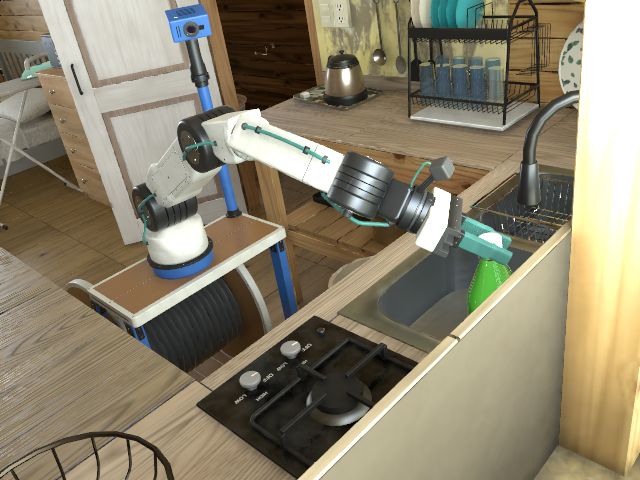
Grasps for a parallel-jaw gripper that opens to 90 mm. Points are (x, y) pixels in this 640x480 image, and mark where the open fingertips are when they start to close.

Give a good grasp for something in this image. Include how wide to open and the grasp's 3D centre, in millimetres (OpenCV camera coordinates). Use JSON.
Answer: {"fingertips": [[276, 358], [306, 351]], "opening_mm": 58, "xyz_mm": [-52, 214, 1114]}

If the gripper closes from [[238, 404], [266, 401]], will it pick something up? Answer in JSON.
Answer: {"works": false, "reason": "misses"}

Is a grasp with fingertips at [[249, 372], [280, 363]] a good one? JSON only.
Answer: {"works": false, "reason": "misses"}

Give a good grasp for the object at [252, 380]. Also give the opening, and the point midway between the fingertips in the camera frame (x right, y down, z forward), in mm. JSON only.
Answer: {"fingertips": [[235, 390], [267, 380]], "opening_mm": 58, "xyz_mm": [-120, 257, 1056]}

